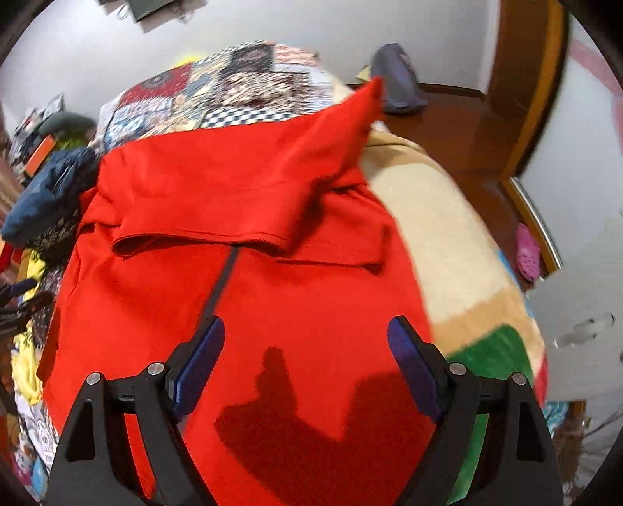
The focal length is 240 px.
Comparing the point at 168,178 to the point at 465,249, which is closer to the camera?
the point at 465,249

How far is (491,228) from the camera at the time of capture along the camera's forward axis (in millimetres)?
755

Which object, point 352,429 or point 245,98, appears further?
point 245,98

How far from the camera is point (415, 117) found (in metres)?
1.129

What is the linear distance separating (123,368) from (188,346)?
147 millimetres

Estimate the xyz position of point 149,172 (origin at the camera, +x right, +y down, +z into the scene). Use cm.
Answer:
(-23.2, -12.8, 28.7)

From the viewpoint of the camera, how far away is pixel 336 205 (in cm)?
21.5

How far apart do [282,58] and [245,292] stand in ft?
2.155

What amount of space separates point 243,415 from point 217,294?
0.103m

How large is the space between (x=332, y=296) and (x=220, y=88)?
562 mm

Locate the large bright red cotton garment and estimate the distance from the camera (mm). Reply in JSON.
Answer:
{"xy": [249, 295], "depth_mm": 192}

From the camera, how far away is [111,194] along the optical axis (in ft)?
0.931

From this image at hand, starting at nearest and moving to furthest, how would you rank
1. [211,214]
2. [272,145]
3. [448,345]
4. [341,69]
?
[448,345] → [211,214] → [272,145] → [341,69]

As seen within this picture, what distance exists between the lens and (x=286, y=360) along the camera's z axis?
6.15 inches

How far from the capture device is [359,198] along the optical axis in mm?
220

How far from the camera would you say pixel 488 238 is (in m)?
0.239

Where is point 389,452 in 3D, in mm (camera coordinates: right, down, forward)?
(56, 128, 112)

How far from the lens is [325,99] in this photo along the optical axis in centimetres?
44.6
